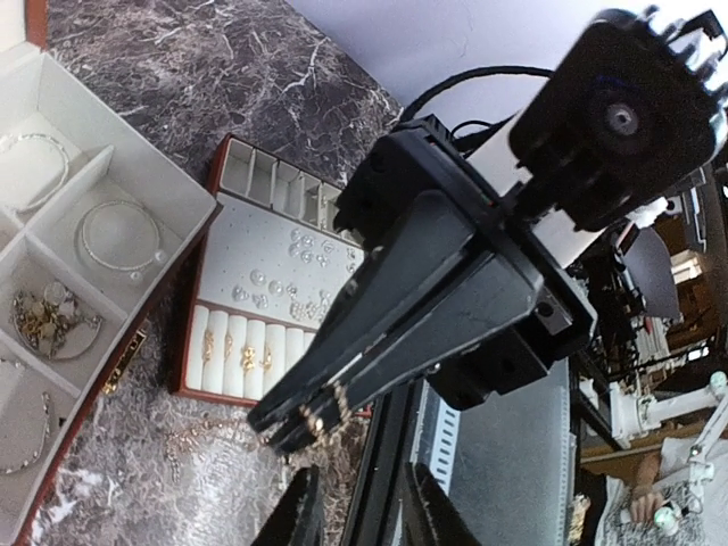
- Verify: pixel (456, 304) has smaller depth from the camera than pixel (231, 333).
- yes
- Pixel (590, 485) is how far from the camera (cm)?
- 68.7 cm
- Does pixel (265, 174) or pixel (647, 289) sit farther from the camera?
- pixel (647, 289)
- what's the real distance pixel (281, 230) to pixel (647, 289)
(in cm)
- 418.6 cm
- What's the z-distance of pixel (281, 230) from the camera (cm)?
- 30.7 cm
